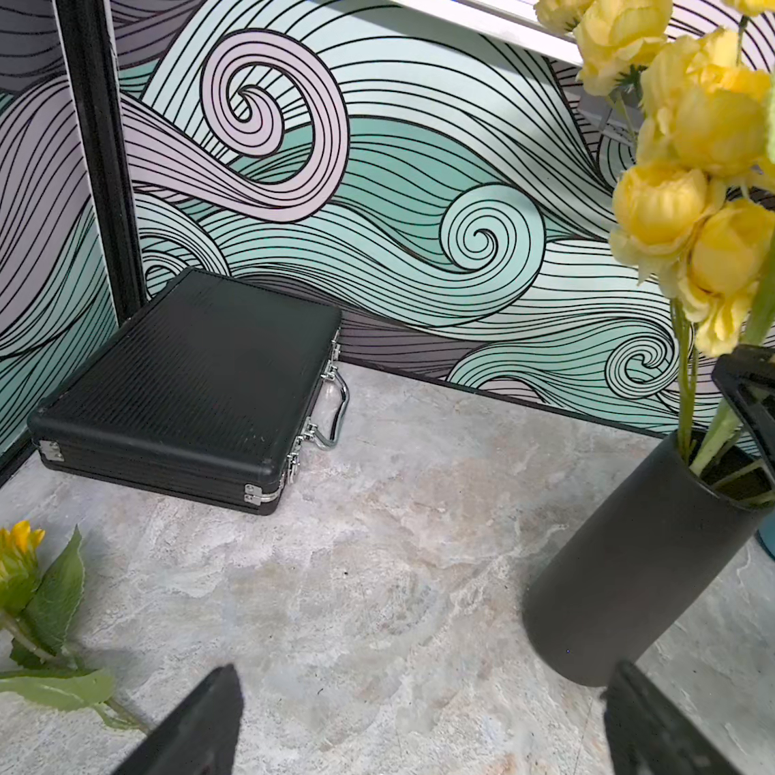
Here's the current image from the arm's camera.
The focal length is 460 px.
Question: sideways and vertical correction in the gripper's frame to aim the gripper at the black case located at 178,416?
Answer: left: 0.220m, down: 0.098m

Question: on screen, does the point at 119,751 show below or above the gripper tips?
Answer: below

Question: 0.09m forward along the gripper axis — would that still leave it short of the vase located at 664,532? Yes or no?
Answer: yes

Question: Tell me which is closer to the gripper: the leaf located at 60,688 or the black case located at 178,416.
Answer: the leaf

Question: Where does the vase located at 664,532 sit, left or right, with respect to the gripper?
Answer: right

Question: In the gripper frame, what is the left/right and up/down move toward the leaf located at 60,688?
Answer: left: 0.222m, down: 0.178m

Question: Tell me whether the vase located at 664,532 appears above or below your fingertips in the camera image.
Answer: above

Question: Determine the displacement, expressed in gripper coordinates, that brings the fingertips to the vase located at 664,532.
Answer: right: 0.159m, down: 0.111m, forward: 0.174m

